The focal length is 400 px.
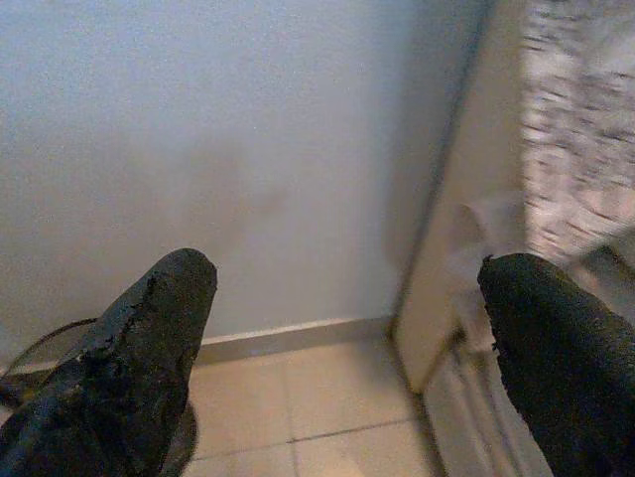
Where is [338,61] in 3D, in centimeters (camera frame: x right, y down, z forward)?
(1.9, -16.7, 38.3)

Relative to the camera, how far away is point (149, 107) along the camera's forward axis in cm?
39.0

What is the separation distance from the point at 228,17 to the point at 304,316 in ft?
1.815

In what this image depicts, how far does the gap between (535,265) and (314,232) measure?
48.2 cm

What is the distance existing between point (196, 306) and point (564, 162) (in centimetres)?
24.9

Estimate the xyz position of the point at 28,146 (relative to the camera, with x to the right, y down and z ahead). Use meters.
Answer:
(-0.293, -0.090, 0.402)

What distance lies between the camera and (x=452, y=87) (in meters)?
0.421

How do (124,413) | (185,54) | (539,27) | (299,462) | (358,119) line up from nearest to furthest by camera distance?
(124,413)
(539,27)
(185,54)
(358,119)
(299,462)

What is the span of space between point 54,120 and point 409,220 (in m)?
0.441

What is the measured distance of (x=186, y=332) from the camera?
80 millimetres

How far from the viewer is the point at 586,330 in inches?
2.63

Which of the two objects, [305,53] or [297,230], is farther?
[297,230]

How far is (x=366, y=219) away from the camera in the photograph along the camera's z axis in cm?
56.3

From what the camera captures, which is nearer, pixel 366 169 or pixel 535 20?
pixel 535 20

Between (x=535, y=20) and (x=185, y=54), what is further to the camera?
(x=185, y=54)

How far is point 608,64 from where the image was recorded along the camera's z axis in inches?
8.52

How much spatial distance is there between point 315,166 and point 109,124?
22.1cm

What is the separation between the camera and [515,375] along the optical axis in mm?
84

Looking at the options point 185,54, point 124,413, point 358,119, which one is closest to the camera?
point 124,413

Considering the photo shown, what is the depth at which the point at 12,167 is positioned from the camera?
1.370 feet

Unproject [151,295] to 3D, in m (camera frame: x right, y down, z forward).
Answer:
(-0.032, 0.011, 0.076)

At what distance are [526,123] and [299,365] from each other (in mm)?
702

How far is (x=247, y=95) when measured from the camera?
397 millimetres
